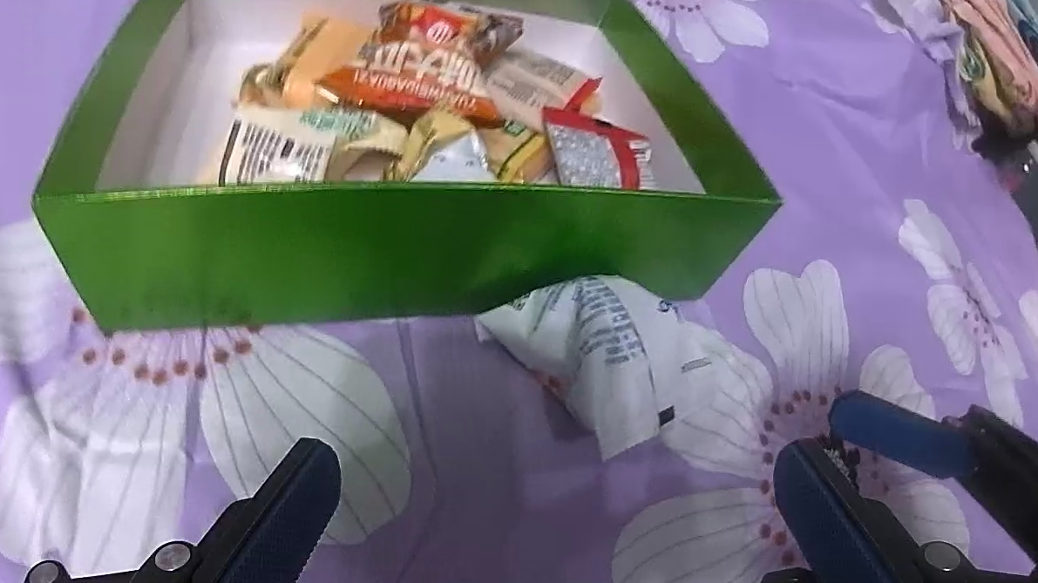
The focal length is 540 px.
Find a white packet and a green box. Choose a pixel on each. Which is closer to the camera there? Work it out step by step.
White packet: pixel (609, 347), depth ≈ 16.1 cm
Green box: pixel (154, 253), depth ≈ 12.3 cm
Comparison: 12.3 < 16.1
Answer: green box
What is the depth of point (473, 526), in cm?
15.8
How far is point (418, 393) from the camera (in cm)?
18.0
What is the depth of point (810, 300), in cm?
28.0
